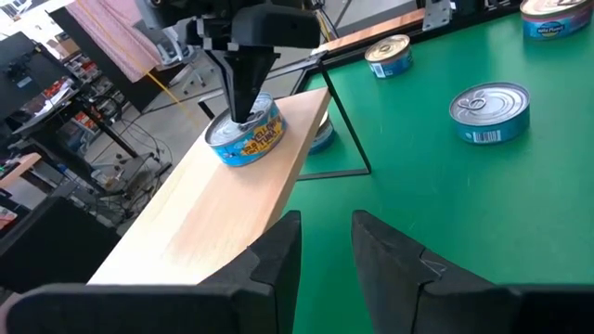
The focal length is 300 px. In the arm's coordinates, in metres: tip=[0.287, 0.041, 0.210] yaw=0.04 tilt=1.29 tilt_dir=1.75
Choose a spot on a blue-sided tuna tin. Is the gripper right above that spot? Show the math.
Blue-sided tuna tin: pixel (243, 139)
Going straight down, the gripper lands: below the picture
Error right in the picture: about -0.090 m
Error up in the picture: about 0.172 m
Picture right, in the arm's axes = (cos(yaw), sin(yaw)) = (cos(0.04), sin(0.04)) = (0.999, 0.040)
Picture up, in the arm's axes = (-sin(yaw), cos(yaw)) = (-0.040, 0.999)
Move = error right * picture right + error up * picture up = -0.090 * (0.999, 0.040) + 0.172 * (-0.040, 0.999) = (-0.097, 0.168) m
Target = tip + move = (0.287, 0.041) + (-0.097, 0.168) = (0.190, 0.209) m
Distance to move = sqrt((-0.097)^2 + 0.168^2) = 0.194 m
Lined up (within 0.02 m)? 0.194 >= 0.02, so no
